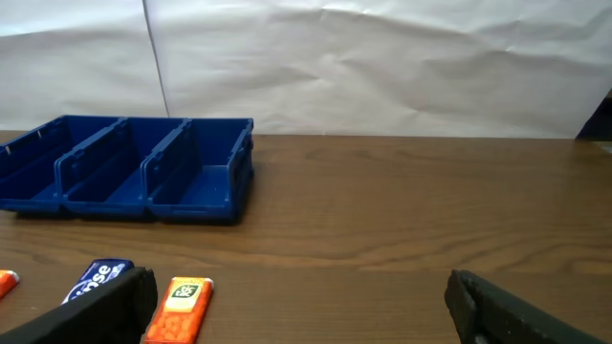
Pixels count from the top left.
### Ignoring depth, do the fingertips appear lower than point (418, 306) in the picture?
no

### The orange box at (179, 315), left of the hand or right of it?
left

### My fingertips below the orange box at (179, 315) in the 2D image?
no

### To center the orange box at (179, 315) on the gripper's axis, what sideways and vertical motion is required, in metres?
left by 0.105 / down by 0.150

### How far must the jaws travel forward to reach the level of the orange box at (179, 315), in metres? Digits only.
0.096

